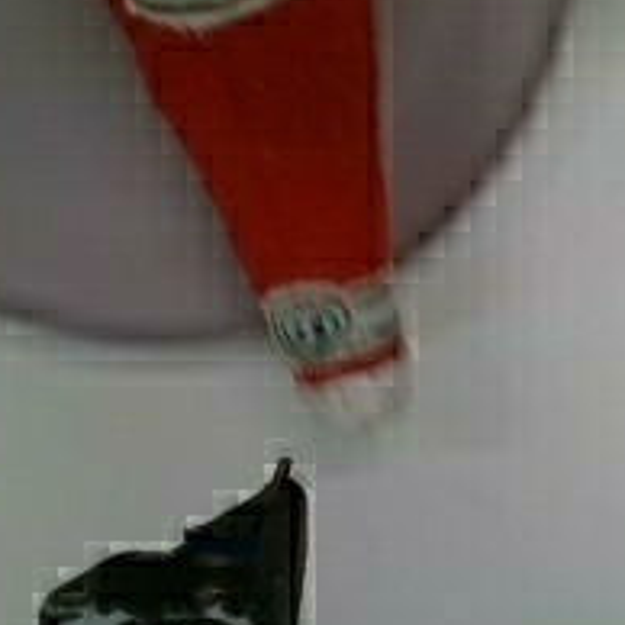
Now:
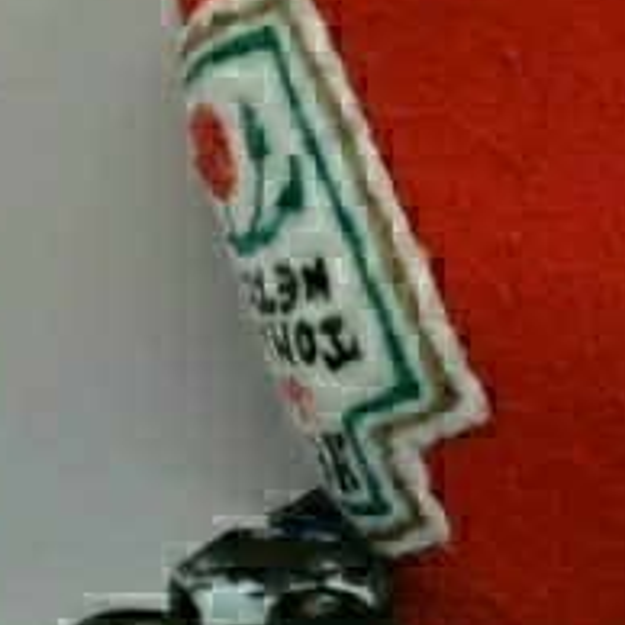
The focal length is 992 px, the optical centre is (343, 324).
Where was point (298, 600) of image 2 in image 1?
on the gripper
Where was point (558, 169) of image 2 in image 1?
out of view
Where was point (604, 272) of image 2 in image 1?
out of view
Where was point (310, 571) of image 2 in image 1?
on the gripper
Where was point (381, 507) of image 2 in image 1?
moved
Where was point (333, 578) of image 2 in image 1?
on the gripper
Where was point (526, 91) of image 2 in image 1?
out of view
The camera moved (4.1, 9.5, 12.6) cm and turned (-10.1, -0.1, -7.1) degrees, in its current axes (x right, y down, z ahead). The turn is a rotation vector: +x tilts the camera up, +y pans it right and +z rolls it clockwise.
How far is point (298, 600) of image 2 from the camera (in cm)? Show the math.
Match in image 1: it moves with the camera, so can't triangulate
Estimated depth ≈ 11.0 cm
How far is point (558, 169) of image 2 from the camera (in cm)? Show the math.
Match in image 1: out of view, so can't triangulate
Estimated depth ≈ 11.9 cm
